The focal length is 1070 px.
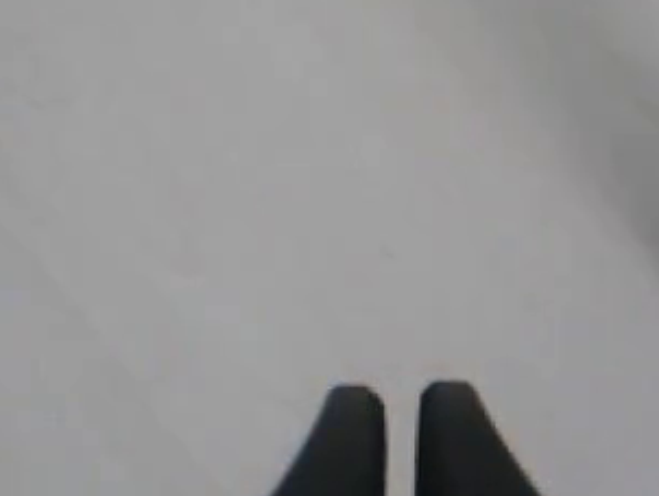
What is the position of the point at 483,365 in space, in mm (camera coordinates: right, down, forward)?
(42, 32, 292)

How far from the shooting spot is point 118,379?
31.2cm

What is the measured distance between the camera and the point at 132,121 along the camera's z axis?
0.315 m

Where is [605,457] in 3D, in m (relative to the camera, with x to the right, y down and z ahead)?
(0.073, 0.055, 0.285)

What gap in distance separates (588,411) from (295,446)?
80 millimetres

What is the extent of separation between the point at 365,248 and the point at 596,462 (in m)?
0.084

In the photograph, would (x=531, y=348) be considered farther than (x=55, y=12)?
No

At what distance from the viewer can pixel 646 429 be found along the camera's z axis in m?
0.283

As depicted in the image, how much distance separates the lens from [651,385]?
0.283 metres

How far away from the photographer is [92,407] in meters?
0.314

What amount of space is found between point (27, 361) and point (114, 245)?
0.041 m

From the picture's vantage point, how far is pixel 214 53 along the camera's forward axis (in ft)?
1.022

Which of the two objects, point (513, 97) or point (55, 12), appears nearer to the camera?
point (513, 97)

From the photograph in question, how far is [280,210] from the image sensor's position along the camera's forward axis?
30.5cm

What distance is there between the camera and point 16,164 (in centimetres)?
32.2

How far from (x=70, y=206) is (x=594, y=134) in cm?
15.1

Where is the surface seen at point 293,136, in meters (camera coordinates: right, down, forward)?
(-0.010, -0.032, 0.306)

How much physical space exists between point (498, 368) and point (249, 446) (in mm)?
72

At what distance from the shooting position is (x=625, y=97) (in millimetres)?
287

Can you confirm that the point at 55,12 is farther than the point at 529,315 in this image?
Yes

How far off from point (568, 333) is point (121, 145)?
0.138 m
